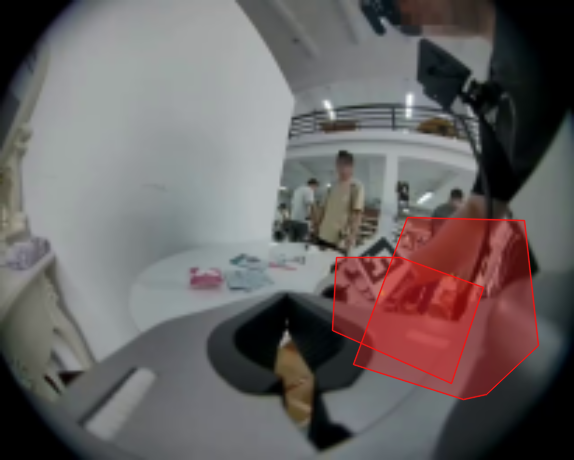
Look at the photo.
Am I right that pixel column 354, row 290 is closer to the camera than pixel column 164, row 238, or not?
Yes

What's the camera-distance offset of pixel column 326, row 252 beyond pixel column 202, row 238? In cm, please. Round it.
Approx. 41 centimetres

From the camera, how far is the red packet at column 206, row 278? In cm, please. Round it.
Approx. 33 centimetres

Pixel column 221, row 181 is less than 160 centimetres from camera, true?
Yes

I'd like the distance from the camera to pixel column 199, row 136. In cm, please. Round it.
Approx. 49 centimetres

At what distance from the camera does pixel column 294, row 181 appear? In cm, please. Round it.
Approx. 520 centimetres

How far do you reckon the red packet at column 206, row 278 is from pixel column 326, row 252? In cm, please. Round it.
Approx. 88 centimetres

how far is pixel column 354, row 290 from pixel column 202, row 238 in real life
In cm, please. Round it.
Approx. 69 centimetres

